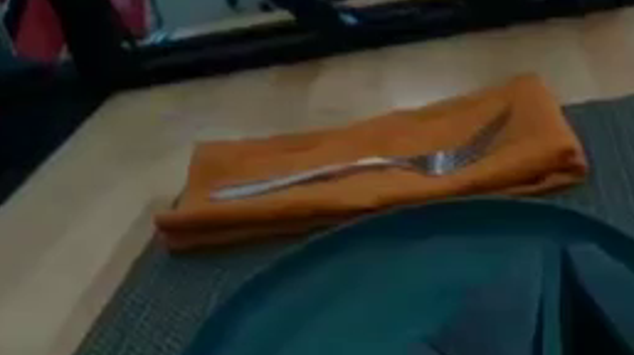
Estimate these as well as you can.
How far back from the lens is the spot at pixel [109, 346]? 16.5 in.
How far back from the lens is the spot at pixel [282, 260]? 15.1 in.
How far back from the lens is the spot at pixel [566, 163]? 16.7 in.
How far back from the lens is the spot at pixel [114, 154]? 26.4 in.
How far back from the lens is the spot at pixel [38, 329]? 18.0 in.
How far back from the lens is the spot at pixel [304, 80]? 28.3 in.
